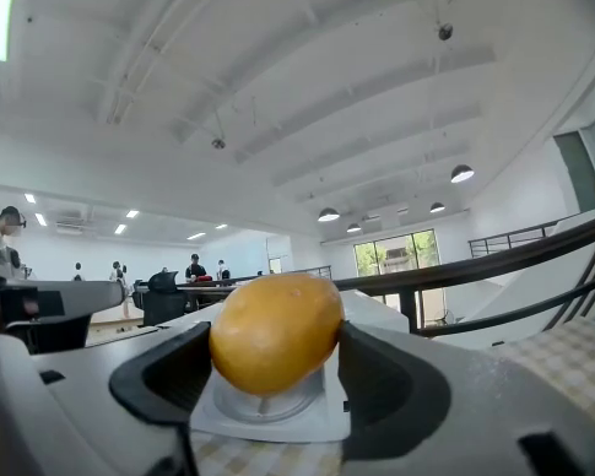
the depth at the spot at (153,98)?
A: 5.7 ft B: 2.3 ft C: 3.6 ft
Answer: A
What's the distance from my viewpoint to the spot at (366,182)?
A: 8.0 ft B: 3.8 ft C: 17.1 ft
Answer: C
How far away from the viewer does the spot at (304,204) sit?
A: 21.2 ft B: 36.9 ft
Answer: A
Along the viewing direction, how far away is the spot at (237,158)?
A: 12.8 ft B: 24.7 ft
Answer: A
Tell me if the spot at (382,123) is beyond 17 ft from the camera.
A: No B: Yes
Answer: A
